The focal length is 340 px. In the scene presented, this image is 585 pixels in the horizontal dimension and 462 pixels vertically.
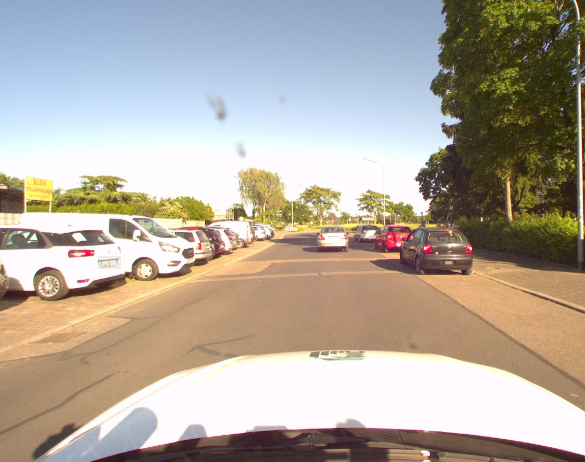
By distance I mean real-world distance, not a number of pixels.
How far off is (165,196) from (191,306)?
24.8 m

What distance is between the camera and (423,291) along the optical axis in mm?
7451

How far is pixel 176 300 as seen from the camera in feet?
26.3

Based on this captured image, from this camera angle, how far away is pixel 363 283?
879cm

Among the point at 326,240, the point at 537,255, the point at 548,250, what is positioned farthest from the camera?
the point at 326,240

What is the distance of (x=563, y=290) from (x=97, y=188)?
1325 inches

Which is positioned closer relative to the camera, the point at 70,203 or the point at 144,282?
the point at 144,282

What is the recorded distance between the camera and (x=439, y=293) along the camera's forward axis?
23.7 feet

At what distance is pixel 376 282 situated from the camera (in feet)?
28.9

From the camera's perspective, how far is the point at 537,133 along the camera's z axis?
12.9m

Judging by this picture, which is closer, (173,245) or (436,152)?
(173,245)

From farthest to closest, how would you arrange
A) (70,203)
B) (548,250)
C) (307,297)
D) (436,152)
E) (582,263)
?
(436,152), (70,203), (548,250), (582,263), (307,297)

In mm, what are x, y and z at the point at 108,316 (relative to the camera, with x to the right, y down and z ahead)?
(-3423, 1604, 6933)

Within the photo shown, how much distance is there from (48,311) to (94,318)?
3.64 ft

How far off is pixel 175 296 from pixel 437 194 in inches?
1825

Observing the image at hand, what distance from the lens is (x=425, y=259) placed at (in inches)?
380

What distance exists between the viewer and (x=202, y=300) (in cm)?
770

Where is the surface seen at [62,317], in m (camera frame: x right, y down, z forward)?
(-4.18, 1.57, 6.87)

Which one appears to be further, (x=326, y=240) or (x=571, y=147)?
(x=326, y=240)

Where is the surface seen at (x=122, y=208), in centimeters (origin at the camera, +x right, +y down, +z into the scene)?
(-1312, -179, 2837)

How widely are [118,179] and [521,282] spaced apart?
1266 inches

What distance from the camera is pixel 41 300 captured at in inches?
319

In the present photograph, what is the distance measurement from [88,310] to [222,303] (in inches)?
102
